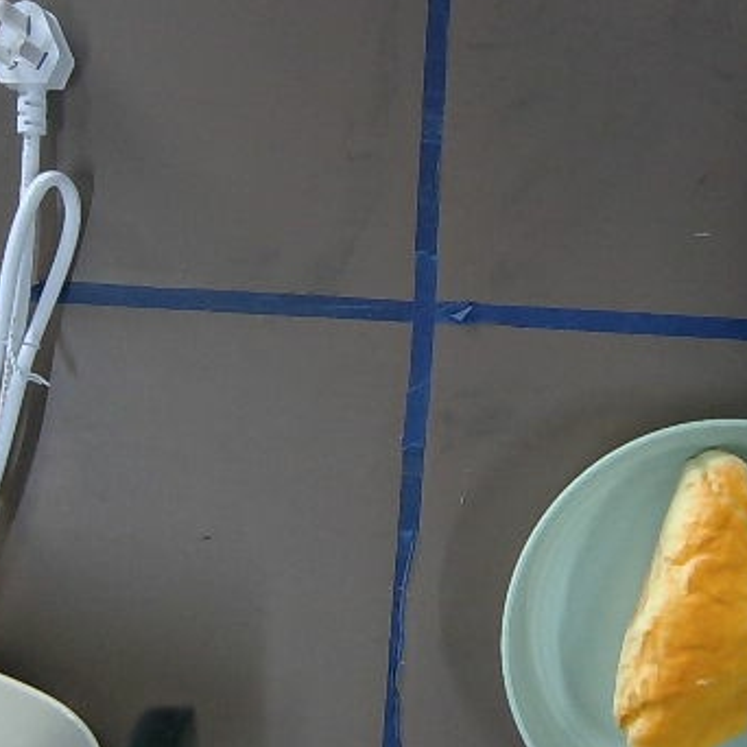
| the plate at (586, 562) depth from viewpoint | 460mm |
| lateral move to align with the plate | 75mm to the right |
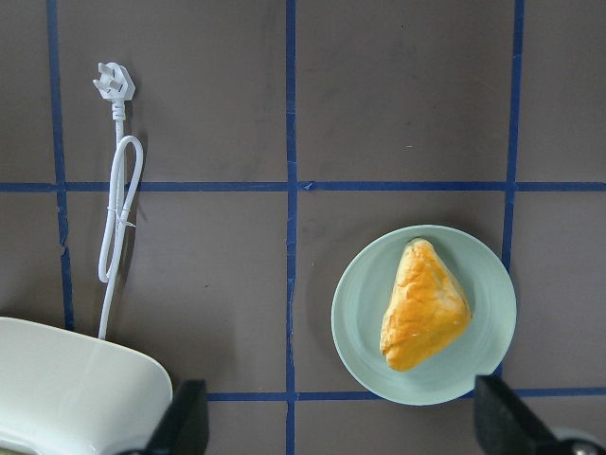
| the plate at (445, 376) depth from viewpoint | 486mm |
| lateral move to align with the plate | 143mm to the right |
